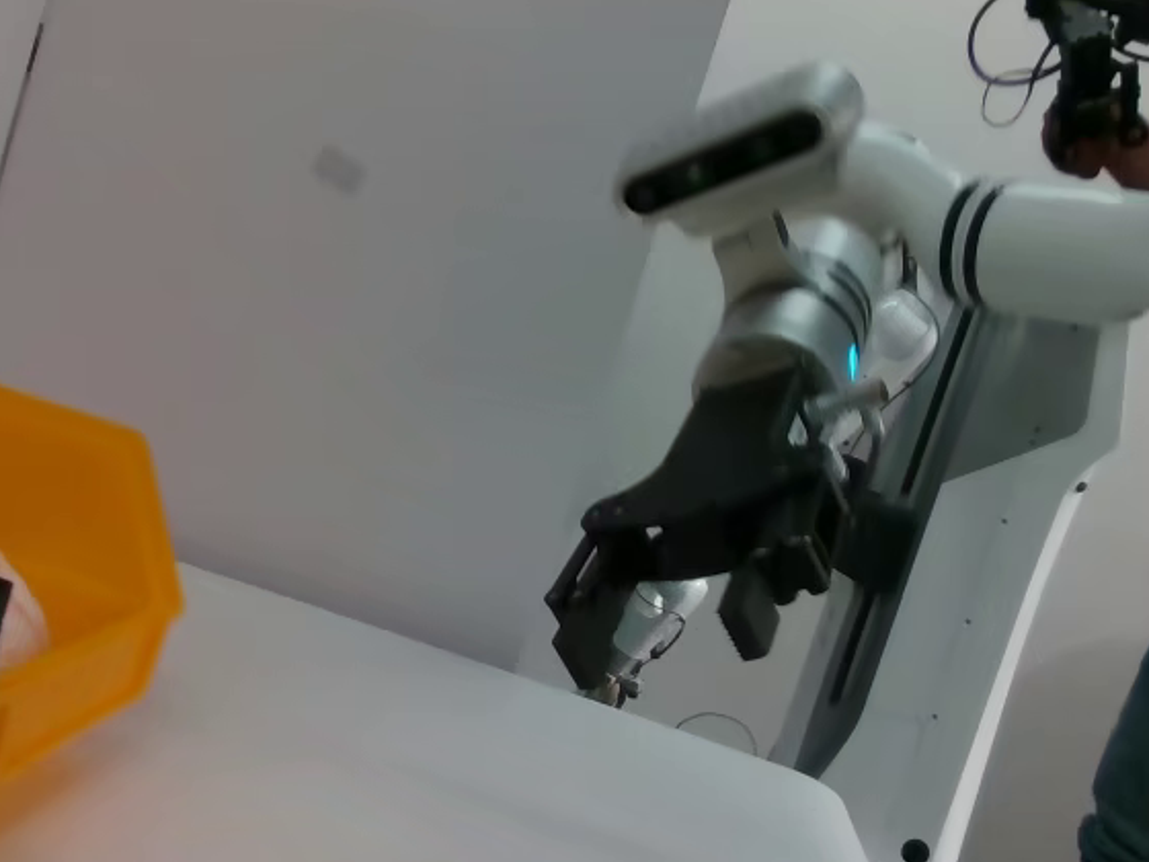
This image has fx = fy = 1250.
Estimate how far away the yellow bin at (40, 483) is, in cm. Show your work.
Physical span: about 13.3 cm
Edge pixels: (26, 394), (81, 730)
Apparent span = sqrt((81 - 26)^2 + (730 - 394)^2) = 340 px
Distance = focal length * physical span / apparent span = 1250 * 13.3 / 340 = 48.9 cm
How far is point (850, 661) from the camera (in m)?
2.00
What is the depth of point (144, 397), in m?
0.79
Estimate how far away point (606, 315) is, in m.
0.79
